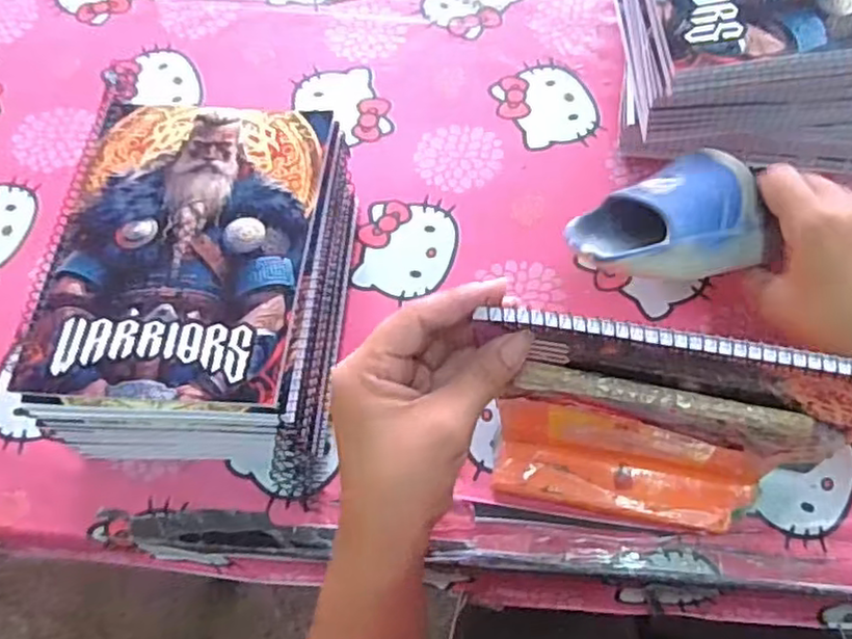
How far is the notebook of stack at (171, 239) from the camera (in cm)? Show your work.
Endpoints: (13, 389), (328, 121)
True size ~ 24.4 cm
Size in the image = sqrt((328 - 13)**2 + (389 - 121)**2) = 414 px
Focal length ~ 700 px
Distance = focal length * true size / size in the image = 700 * 24.4 / 414 = 41.3 cm
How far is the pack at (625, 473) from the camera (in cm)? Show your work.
Endpoints: (501, 444), (755, 495)
True size ~ 15.7 cm
Size in the image = sqrt((755 - 501)**2 + (495 - 444)**2) = 259 px
Distance = focal length * true size / size in the image = 700 * 15.7 / 259 = 42.4 cm
